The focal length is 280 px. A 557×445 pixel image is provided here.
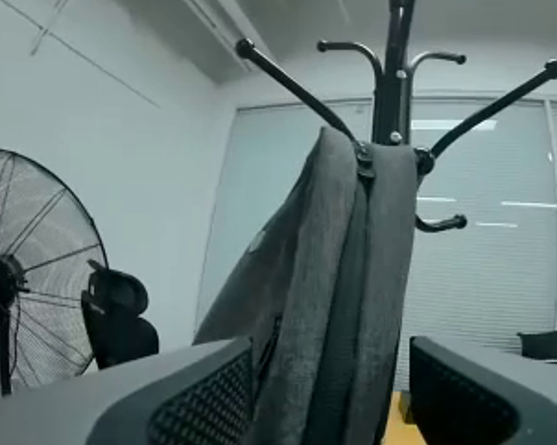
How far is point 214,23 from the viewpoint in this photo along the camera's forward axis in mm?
1491

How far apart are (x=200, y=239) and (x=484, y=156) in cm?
182.0

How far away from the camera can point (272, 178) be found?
1.722 meters

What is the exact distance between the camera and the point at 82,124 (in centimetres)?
125.7

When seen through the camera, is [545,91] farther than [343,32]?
No

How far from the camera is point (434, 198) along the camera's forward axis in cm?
125.7

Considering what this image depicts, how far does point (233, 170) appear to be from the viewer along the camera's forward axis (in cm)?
187.9

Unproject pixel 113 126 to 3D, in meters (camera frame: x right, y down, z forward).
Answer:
(-0.920, -0.512, 1.413)

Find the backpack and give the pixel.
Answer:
(331, 335)

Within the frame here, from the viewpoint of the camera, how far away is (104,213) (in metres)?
1.407

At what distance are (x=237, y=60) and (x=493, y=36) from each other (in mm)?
1768

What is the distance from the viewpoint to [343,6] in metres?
1.476

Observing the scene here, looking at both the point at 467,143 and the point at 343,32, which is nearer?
the point at 467,143

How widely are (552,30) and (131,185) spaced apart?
2754 millimetres

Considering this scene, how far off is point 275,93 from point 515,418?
2.024m

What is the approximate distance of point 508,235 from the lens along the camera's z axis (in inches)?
41.38

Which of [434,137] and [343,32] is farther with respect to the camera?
[343,32]

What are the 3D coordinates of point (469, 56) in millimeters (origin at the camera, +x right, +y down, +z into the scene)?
(1112, -1012, 1257)
